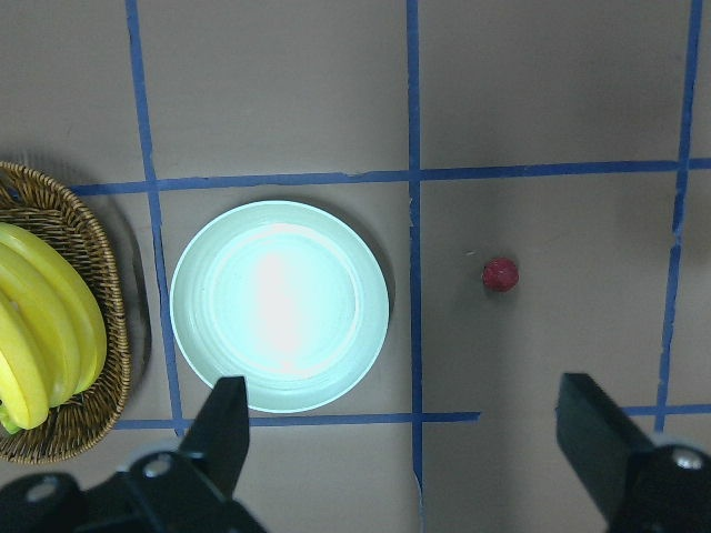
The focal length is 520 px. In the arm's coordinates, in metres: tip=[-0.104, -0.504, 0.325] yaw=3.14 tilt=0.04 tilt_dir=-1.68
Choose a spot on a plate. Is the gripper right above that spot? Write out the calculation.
Plate: at (280, 304)
Going straight down, the gripper lands at: (384, 246)
Gap right in the image: about -0.098 m
Gap up in the image: about -0.052 m
Image right, in the arm's axes = (cos(yaw), sin(yaw)) = (cos(3.14), sin(3.14)) = (-1.000, 0.002)
Image up, in the arm's axes = (-sin(yaw), cos(yaw)) = (-0.002, -1.000)
Move = gap right * image right + gap up * image up = -0.098 * (-1.000, 0.002) + (-0.052) * (-0.002, -1.000) = (0.098, 0.052) m
Target = tip + move = (-0.104, -0.504) + (0.098, 0.052) = (-0.006, -0.452) m
Distance to move = sqrt(0.098^2 + 0.052^2) = 0.111 m
Lined up (within 0.02 m)? 0.111 >= 0.02, so no
